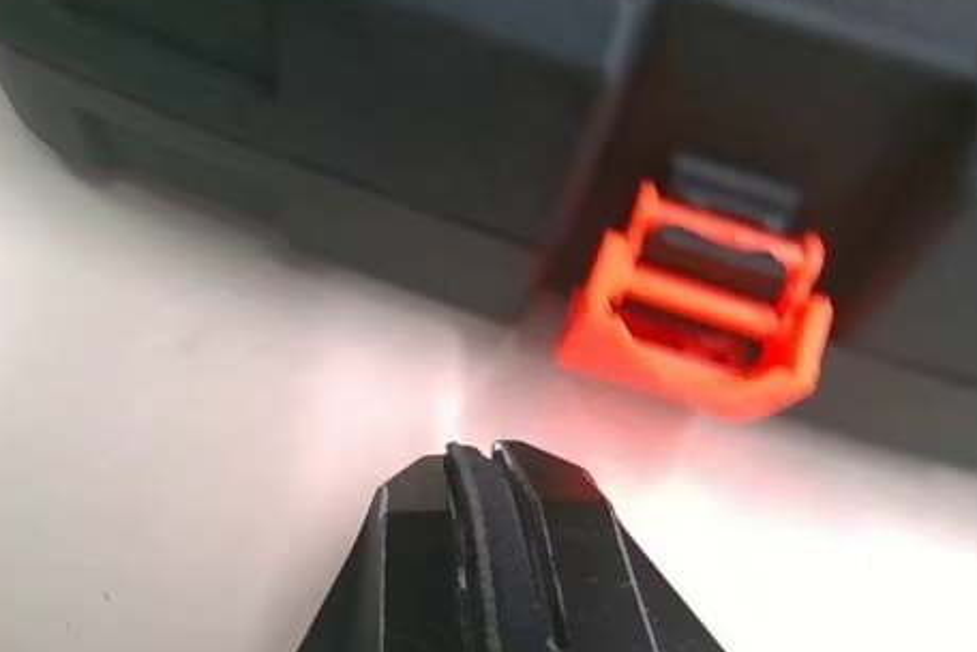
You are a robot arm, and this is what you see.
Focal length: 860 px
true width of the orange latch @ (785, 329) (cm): 2.7
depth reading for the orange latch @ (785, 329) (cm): 9.9
